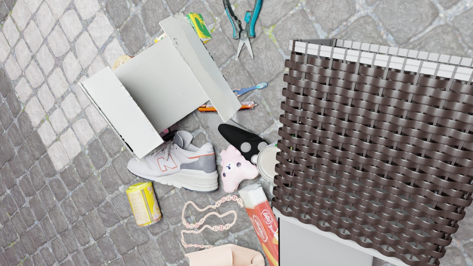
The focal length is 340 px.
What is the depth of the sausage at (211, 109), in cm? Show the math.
Edge pixels: (197, 109), (257, 104)
Real size ≈ 13.1 cm
Size in pixels = √((257 - 197)² + (109 - 104)²) = 60 px
Distance = focal length × real size / size in pixels = 340 × 13.1 / 60 = 74.2 cm
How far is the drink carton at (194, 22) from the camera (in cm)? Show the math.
Edge pixels: (157, 37), (212, 38)
Real size ≈ 12.1 cm
Size in pixels = √((212 - 157)² + (38 - 37)²) = 55 px
Distance = focal length × real size / size in pixels = 340 × 12.1 / 55 = 74.8 cm
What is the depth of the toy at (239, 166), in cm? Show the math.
Edge pixels: (230, 145), (252, 179)
Real size ≈ 8.9 cm
Size in pixels = √((252 - 230)² + (179 - 145)²) = 40 px
Distance = focal length × real size / size in pixels = 340 × 8.9 / 40 = 75.7 cm
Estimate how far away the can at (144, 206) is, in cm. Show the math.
Edge pixels: (137, 183), (151, 224)
Real size ≈ 11.4 cm
Size in pixels = √((151 - 137)² + (224 - 183)²) = 43 px
Distance = focal length × real size / size in pixels = 340 × 11.4 / 43 = 90.1 cm
